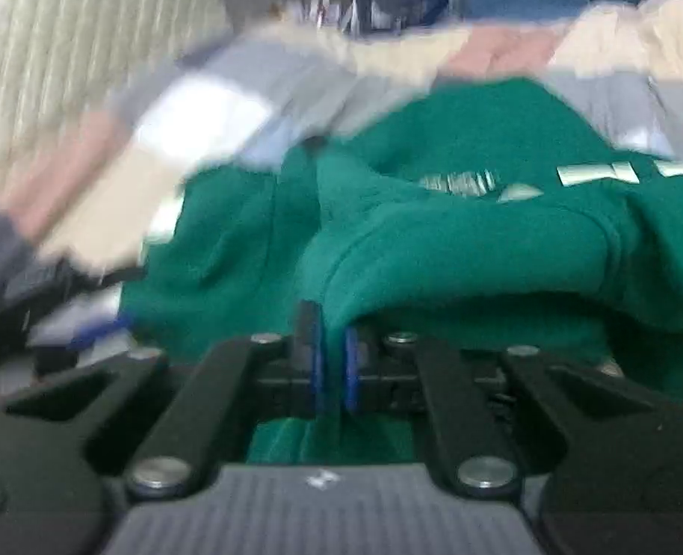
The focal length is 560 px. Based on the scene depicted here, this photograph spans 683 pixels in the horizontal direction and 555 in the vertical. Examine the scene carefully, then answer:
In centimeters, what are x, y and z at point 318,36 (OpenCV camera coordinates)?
(-4.4, -46.9, 102.0)

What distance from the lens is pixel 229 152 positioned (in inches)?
31.57

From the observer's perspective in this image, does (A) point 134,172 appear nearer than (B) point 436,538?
No

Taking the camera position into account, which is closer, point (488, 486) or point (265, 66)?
point (488, 486)

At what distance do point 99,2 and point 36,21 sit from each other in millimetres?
154

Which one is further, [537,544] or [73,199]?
[73,199]

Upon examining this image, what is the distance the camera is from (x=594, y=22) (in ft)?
2.363

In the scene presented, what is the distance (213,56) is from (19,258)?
50.5 cm

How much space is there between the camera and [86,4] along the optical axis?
38.61 inches

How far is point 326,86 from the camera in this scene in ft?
2.883

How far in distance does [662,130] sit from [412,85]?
0.421 metres

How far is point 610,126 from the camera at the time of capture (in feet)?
1.784

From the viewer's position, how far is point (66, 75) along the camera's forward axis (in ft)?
3.221

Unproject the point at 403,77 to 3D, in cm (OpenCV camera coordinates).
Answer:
(10.0, -31.7, 84.6)

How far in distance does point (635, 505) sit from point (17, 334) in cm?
41.4

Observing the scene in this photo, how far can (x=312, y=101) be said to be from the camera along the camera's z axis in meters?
0.856

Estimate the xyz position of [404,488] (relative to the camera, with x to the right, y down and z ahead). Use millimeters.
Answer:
(7, 24, 60)

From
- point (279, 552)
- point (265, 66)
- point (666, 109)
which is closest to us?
point (279, 552)

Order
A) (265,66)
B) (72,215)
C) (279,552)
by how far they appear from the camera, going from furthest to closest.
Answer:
(265,66) → (72,215) → (279,552)

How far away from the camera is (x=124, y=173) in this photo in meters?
0.790

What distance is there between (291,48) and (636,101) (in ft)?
2.071

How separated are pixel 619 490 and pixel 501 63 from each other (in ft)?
2.648

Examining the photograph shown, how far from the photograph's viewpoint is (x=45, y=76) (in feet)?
3.111
